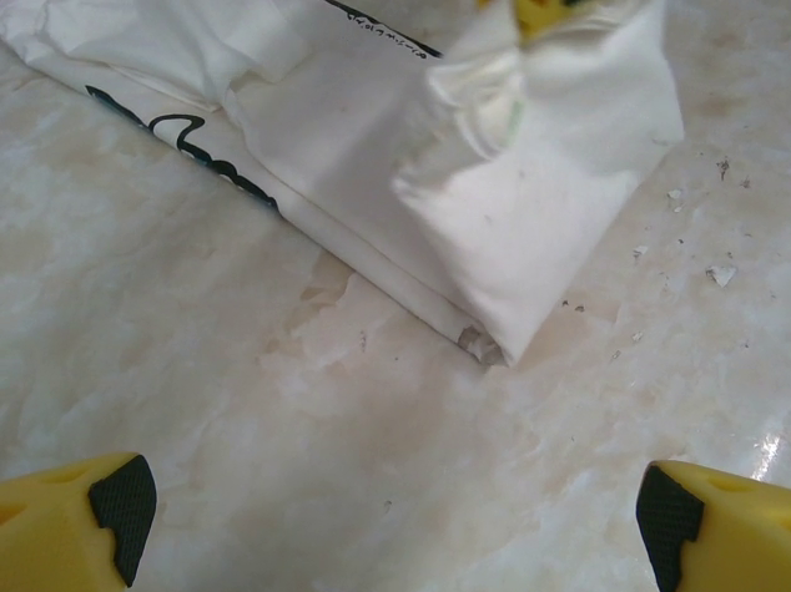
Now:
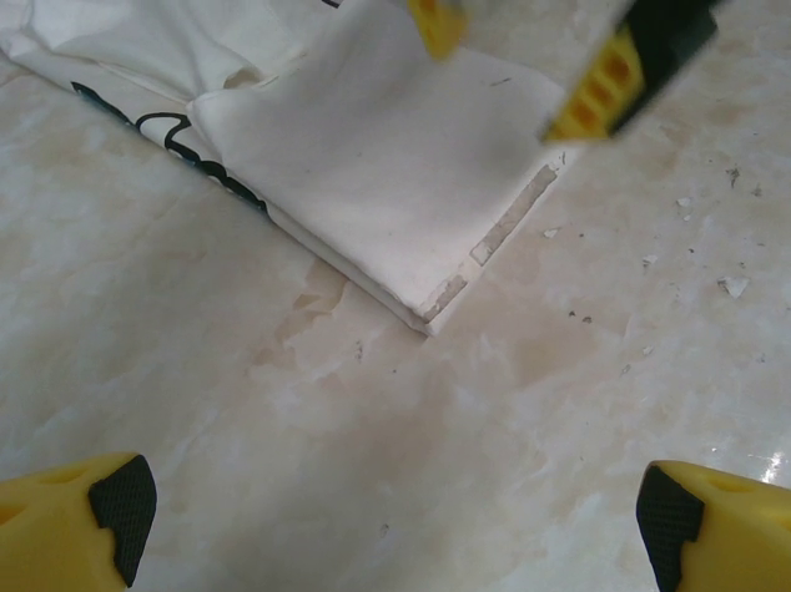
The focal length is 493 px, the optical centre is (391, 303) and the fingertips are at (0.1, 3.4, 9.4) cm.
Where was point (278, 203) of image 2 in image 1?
[291, 198]
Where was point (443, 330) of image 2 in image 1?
[443, 319]
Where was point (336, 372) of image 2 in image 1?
[341, 359]
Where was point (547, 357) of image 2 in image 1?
[541, 344]
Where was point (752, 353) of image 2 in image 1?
[737, 339]
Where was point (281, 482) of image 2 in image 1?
[290, 463]
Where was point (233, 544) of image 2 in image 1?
[248, 518]
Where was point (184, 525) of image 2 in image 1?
[201, 502]
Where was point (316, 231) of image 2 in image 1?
[322, 226]
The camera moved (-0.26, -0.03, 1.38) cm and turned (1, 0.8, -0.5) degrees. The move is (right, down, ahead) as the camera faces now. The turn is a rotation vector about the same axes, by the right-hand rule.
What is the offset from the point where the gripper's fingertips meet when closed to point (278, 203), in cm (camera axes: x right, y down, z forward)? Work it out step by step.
Same point in image 1: (291, 198)
Lens distortion: small
Without the rotation = (291, 198) rotated by (-1, -0.8, 0.5) degrees = (285, 206)
Disparity in x = 285 − 278 = 7 px, too small to triangulate
Estimated depth ≈ 27.5 cm
Right of the camera = (x − centre x) × depth / focal length = (278 − 391) × 27.5 / 493 = -6.3 cm
Down from the camera = (y − centre y) × depth / focal length = (203 − 303) × 27.5 / 493 = -5.6 cm
From the fingertips = (right, down, depth) − fingertips = (-6.3, -5.6, 27.5) − (0.1, 3.4, 9.4) = (-6.4, -9.0, 18.1) cm
Is that point where the fingertips would close? no
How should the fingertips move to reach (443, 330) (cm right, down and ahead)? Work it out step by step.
Same point in image 1: (443, 319)
Lens distortion: small
Without the rotation = (443, 319) rotated by (-1, -0.8, 0.5) degrees = (436, 328)
Disparity in x = 436 − 443 = -7 px, too small to triangulate
Estimated depth ≈ 25.0 cm
Right of the camera = (x − centre x) × depth / focal length = (443 − 391) × 25.0 / 493 = 2.6 cm
Down from the camera = (y − centre y) × depth / focal length = (330 − 303) × 25.0 / 493 = 1.4 cm
From the fingertips = (right, down, depth) − fingertips = (2.6, 1.4, 25.0) − (0.1, 3.4, 9.4) = (2.5, -2.0, 15.6) cm
Is that point where the fingertips would close? no
